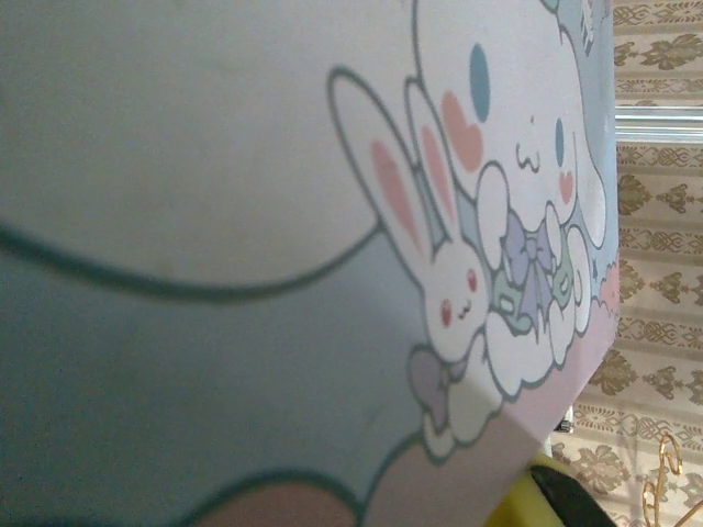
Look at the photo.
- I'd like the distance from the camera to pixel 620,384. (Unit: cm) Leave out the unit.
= 63.2
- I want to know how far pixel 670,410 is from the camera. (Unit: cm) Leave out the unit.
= 60.9
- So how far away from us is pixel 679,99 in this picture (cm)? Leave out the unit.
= 63.3
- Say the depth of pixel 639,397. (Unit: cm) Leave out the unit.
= 62.2
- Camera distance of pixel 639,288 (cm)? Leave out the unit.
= 65.0
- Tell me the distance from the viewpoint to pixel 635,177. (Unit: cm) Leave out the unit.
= 68.2
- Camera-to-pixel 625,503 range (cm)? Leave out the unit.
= 60.2
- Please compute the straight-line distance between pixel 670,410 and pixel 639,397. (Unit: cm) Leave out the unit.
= 4.0
